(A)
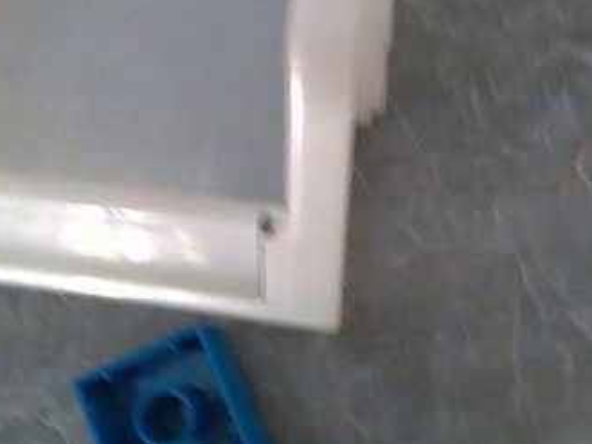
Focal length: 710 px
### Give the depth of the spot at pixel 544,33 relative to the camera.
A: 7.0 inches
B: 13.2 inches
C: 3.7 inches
A

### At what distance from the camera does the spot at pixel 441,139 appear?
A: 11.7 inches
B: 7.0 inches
B

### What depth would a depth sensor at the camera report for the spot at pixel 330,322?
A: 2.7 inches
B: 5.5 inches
B

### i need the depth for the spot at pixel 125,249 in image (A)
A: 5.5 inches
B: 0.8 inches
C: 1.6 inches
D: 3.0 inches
A

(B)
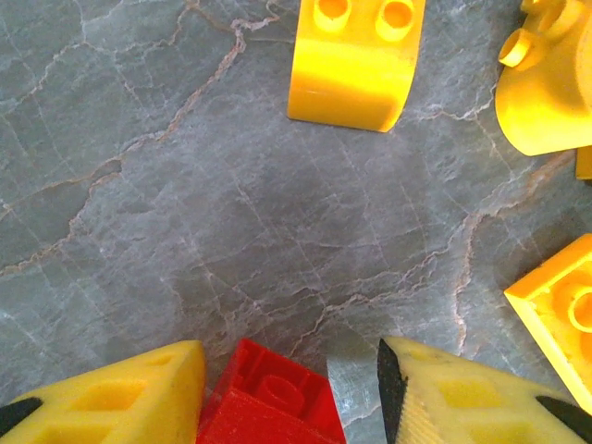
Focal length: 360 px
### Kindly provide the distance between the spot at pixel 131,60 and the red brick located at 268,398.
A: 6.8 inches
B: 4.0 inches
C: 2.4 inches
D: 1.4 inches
B

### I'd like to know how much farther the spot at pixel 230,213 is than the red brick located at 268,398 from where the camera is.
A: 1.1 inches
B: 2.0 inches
A

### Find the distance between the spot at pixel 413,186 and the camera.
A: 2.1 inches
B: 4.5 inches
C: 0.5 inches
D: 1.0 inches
B

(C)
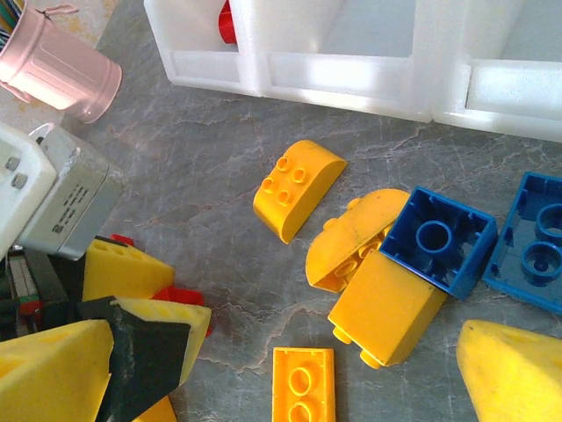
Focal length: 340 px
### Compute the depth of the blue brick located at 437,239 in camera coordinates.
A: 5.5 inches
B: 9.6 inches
A

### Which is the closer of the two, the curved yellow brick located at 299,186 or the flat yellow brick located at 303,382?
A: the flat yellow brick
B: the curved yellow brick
A

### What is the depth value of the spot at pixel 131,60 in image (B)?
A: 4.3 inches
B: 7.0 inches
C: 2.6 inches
A

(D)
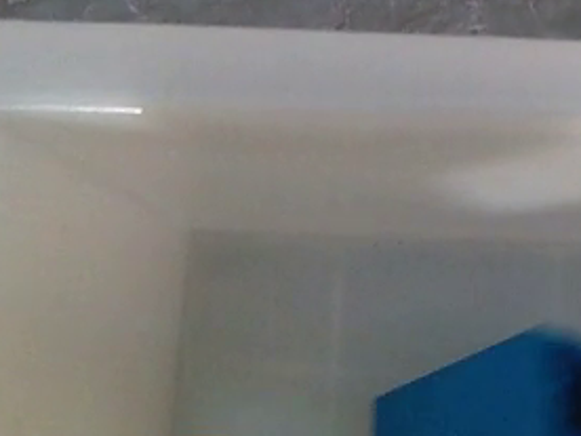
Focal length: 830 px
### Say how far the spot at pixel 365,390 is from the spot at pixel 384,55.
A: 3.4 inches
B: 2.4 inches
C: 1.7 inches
A

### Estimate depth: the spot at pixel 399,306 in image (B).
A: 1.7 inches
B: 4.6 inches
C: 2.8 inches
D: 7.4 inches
B

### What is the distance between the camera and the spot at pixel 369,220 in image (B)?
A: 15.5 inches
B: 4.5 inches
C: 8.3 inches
B

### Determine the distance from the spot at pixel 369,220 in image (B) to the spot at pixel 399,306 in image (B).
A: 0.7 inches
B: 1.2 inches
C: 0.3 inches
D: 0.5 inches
B

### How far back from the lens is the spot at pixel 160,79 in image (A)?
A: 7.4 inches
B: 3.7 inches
A

